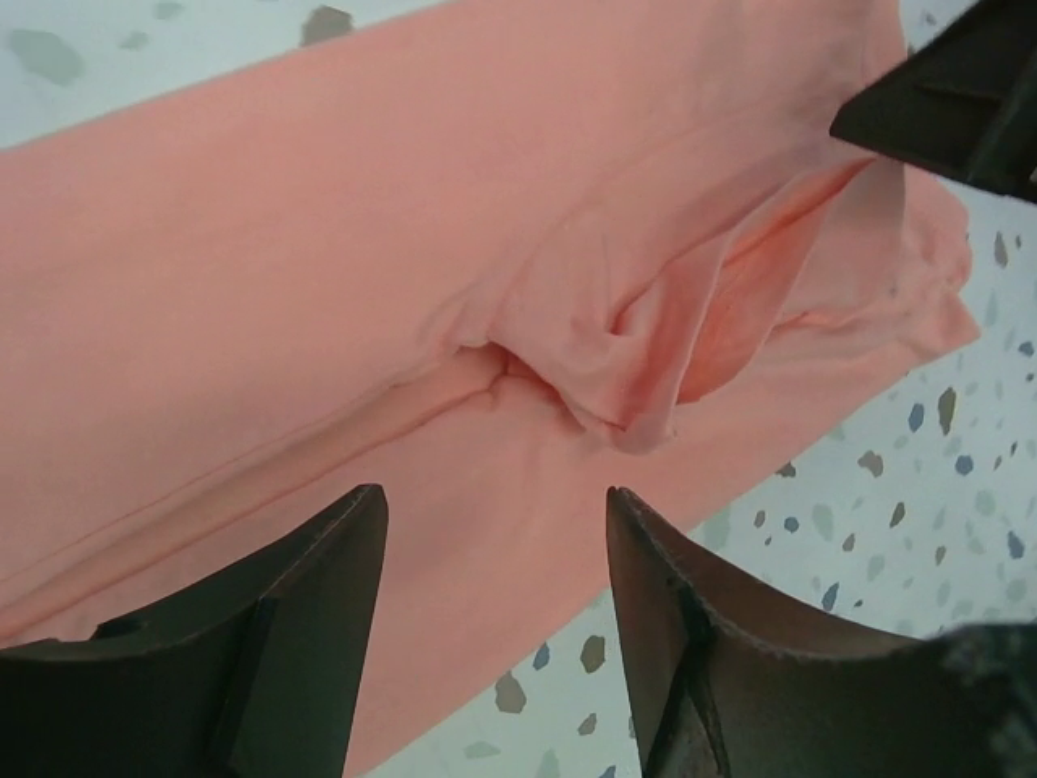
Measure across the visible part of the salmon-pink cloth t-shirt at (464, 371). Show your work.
True span ≈ 23.5 cm
Endpoints: (356, 36), (549, 633)
Span in the image = √((549 − 356)² + (633 − 36)²) = 627 px
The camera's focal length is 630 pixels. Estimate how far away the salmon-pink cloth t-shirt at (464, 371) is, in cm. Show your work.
Depth = focal length × true span ÷ span in the image = 630 × 23.5 ÷ 627 = 23.6 cm
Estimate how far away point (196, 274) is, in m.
0.201
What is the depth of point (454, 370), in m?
0.237
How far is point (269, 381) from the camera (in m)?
0.211
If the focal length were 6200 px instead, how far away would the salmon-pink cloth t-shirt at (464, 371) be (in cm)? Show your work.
Depth = focal length × true span ÷ span in the image = 6200 × 23.5 ÷ 627 = 232.4 cm
